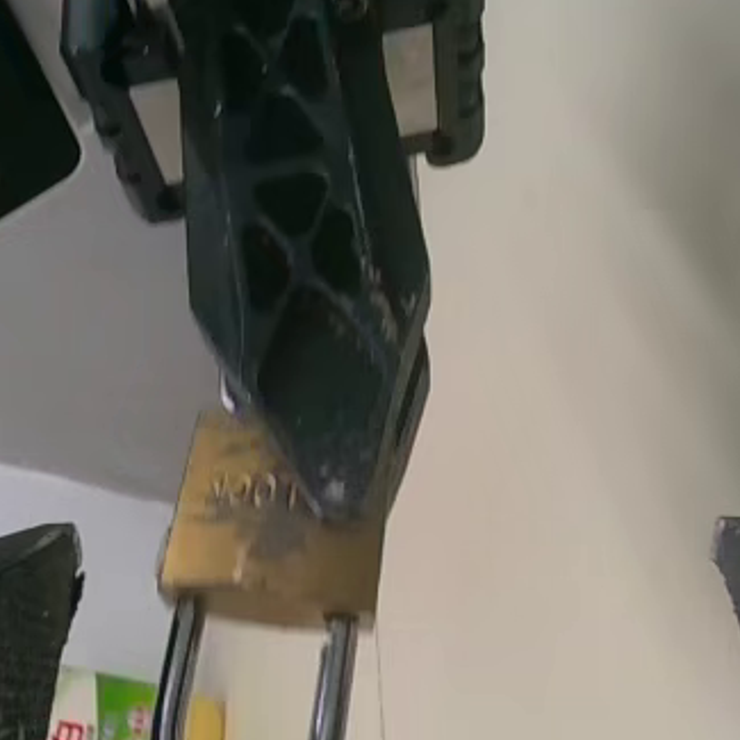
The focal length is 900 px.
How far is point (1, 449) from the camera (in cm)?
88.3
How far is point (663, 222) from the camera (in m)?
0.288
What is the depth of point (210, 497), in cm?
9.7
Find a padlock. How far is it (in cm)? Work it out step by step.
Pixel: (249, 554)
Edge pixels: (175, 613), (353, 654)
Size in the image = sqrt((353 - 175)^2 + (654 - 613)^2) = 183 px
Actual size: about 2.0 cm
Depth = focal length * actual size / size in the image = 900 * 2.0 / 183 = 9.8 cm
